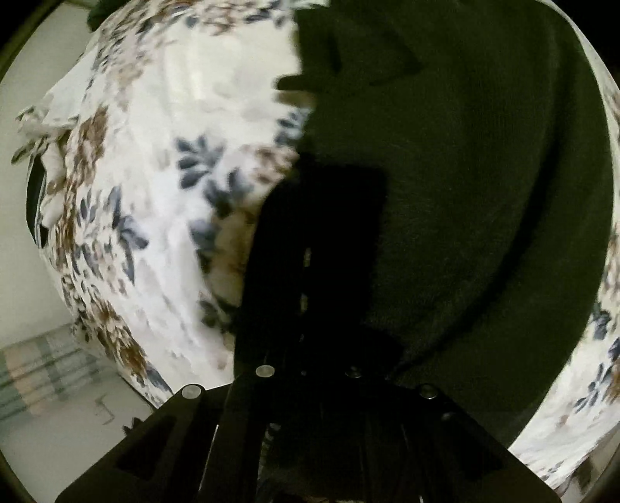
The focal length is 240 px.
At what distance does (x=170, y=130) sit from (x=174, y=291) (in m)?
0.164

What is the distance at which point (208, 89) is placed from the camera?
0.543 ft

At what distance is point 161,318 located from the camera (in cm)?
22.4

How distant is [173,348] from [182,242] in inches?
5.14

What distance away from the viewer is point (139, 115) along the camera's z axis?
191 mm

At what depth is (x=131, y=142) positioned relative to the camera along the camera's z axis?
0.200 meters

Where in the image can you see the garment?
(484,194)

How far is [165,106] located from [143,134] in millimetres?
43

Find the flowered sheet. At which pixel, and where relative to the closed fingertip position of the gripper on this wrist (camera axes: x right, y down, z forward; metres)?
[147,194], offset (-0.176, -0.107, 0.070)

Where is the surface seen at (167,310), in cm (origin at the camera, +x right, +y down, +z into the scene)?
(-15.6, 5.4, 21.7)

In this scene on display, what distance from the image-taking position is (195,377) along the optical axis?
22.9 cm

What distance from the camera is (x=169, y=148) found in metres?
0.185

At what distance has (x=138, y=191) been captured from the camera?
8.02 inches

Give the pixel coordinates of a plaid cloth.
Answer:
[43, 372]

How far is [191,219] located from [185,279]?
5.7cm

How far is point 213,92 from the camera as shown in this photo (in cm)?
16.5

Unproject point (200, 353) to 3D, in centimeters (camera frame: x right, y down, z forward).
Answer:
(-11.8, 9.6, 21.5)
